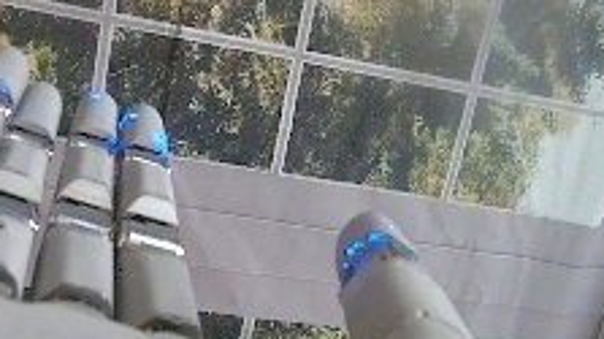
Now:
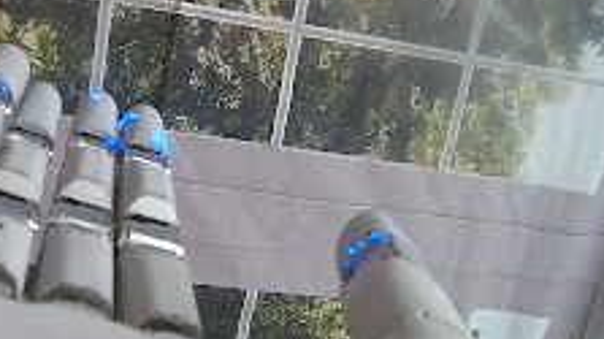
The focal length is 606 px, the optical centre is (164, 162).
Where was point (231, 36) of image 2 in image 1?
[232, 61]
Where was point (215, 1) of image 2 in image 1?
[216, 26]
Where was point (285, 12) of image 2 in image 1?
[287, 38]
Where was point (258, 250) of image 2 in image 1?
[257, 277]
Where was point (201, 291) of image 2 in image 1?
[198, 317]
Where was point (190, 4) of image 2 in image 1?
[191, 28]
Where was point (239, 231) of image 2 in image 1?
[238, 258]
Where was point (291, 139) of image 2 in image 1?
[291, 166]
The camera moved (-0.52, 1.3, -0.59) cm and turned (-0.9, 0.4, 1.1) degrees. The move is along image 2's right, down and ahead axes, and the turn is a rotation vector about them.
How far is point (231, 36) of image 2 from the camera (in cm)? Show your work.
Match in image 1: (232, 61)
Lens distortion: small, but non-square pixels can throw off triangulation
Depth ≈ 60.9 cm
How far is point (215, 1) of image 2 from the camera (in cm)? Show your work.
Match in image 1: (216, 26)
Lens distortion: small, but non-square pixels can throw off triangulation
Depth ≈ 60.0 cm
